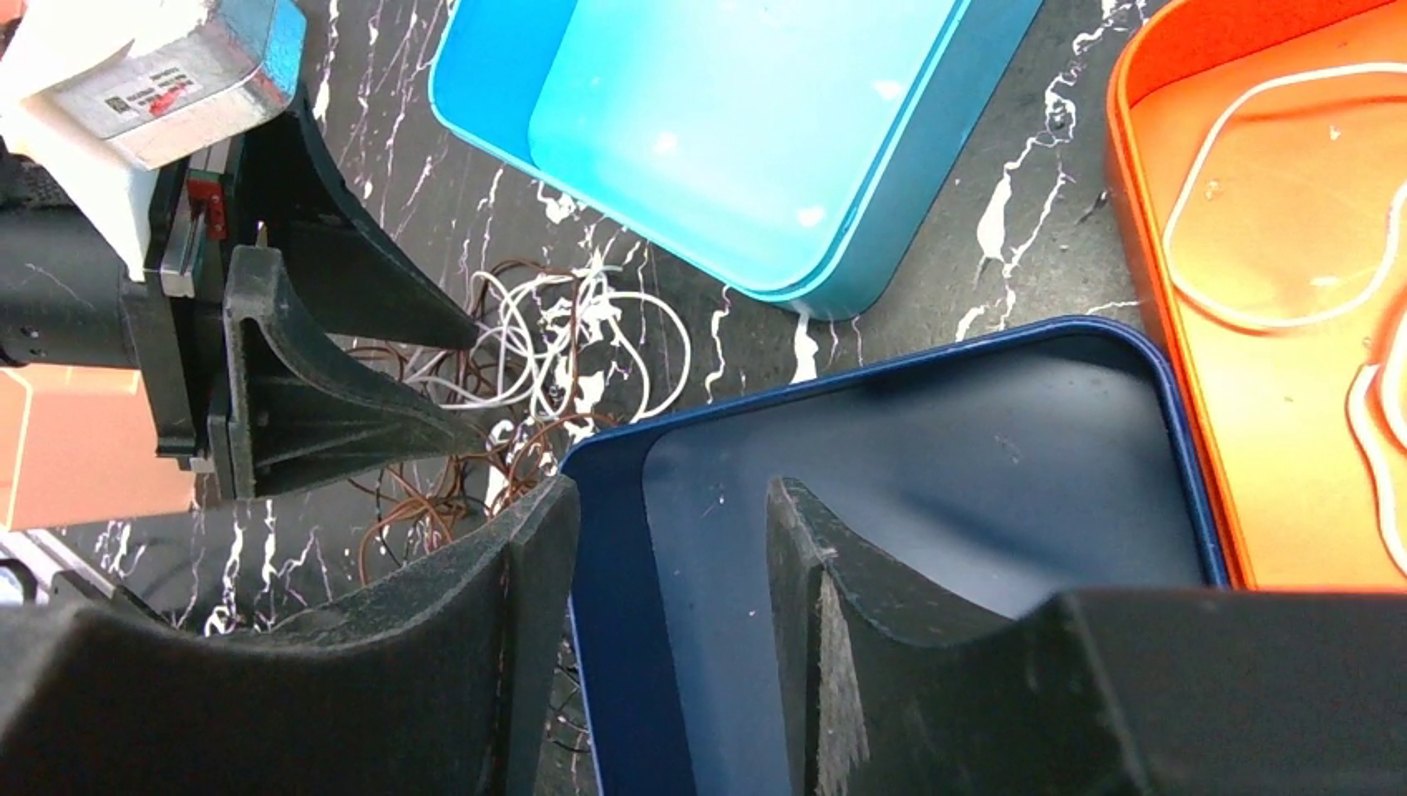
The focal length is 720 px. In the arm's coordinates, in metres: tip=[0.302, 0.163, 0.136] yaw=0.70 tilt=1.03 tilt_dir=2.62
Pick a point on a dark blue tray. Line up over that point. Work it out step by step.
Dark blue tray: at (994, 451)
Going straight down, the gripper lands at: (846, 471)
Error right in the image ≈ 0.050 m
Error up in the image ≈ 0.006 m
Image right, in the arm's axes = (cos(yaw), sin(yaw)) = (cos(0.70), sin(0.70)) = (0.765, 0.644)
Image up, in the arm's axes = (-sin(yaw), cos(yaw)) = (-0.644, 0.765)
Move = error right × image right + error up × image up = 0.050 × (0.765, 0.644) + 0.006 × (-0.644, 0.765) = (0.034, 0.037) m
New position = tip + move = (0.302, 0.163) + (0.034, 0.037) = (0.336, 0.200) m
Length of the move = √(0.034² + 0.037²) = 0.050 m
Lined up already (within 0.02 m)? 0.050 ≥ 0.02, so no
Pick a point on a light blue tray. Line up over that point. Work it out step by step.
Light blue tray: at (749, 123)
Going straight down, the gripper lands at: (846, 471)
Error right in the image ≈ -0.033 m
Error up in the image ≈ 0.131 m
Image right, in the arm's axes = (cos(yaw), sin(yaw)) = (cos(0.70), sin(0.70)) = (0.765, 0.644)
Image up, in the arm's axes = (-sin(yaw), cos(yaw)) = (-0.644, 0.765)
Move = error right × image right + error up × image up = -0.033 × (0.765, 0.644) + 0.131 × (-0.644, 0.765) = (-0.110, 0.079) m
New position = tip + move = (0.302, 0.163) + (-0.110, 0.079) = (0.192, 0.242) m
Length of the move = √((-0.110)² + 0.079²) = 0.135 m
Lined up already (within 0.02 m)? 0.135 ≥ 0.02, so no
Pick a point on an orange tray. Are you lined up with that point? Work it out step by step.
Orange tray: at (1281, 224)
Going straight down, the gripper lands at: (846, 471)
Error right in the image ≈ 0.125 m
Error up in the image ≈ 0.068 m
Image right, in the arm's axes = (cos(yaw), sin(yaw)) = (cos(0.70), sin(0.70)) = (0.765, 0.644)
Image up, in the arm's axes = (-sin(yaw), cos(yaw)) = (-0.644, 0.765)
Move = error right × image right + error up × image up = 0.125 × (0.765, 0.644) + 0.068 × (-0.644, 0.765) = (0.052, 0.133) m
New position = tip + move = (0.302, 0.163) + (0.052, 0.133) = (0.354, 0.296) m
Length of the move = √(0.052² + 0.133²) = 0.143 m
Lined up (within 0.02 m)? 0.143 ≥ 0.02, so no
